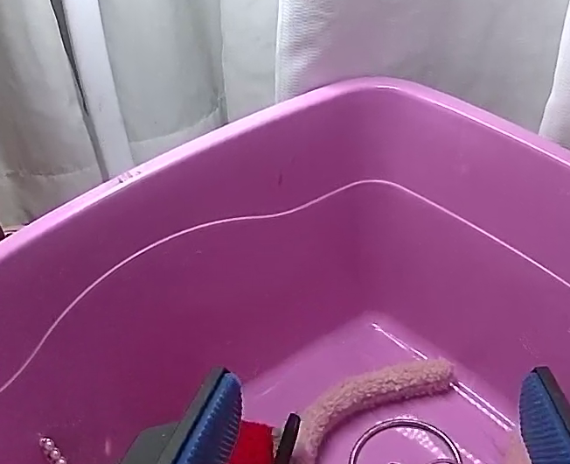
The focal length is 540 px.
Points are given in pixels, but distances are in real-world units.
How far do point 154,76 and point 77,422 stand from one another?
324mm

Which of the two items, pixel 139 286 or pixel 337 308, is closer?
pixel 139 286

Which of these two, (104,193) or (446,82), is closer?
(104,193)

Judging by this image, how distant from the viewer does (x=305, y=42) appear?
0.950ft

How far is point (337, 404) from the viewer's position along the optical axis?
32.7 cm

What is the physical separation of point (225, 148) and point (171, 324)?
0.10m

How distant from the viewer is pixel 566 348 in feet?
0.88

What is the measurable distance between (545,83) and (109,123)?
35.9 cm

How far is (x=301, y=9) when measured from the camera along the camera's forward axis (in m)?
0.28

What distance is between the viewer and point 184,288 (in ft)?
0.98

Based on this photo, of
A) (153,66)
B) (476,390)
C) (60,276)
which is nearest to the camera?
(60,276)

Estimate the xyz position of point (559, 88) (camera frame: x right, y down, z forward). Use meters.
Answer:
(0.138, -0.075, 0.243)

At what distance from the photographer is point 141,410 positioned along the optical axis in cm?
31.1

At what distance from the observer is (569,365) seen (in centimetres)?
26.9

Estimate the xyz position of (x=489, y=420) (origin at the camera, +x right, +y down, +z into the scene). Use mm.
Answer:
(134, 127, 326)

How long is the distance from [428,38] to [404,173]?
0.09 meters

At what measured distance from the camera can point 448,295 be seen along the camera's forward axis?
0.33m

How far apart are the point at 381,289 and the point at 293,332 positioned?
0.07 m

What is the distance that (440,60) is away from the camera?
0.31 m

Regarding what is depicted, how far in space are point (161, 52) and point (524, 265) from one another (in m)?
0.37

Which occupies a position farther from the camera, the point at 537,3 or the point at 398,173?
the point at 398,173

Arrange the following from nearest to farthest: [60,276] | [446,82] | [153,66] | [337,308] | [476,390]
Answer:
[60,276], [446,82], [476,390], [337,308], [153,66]

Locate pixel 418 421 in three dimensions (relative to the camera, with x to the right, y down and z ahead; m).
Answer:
(0.086, 0.126, 0.335)
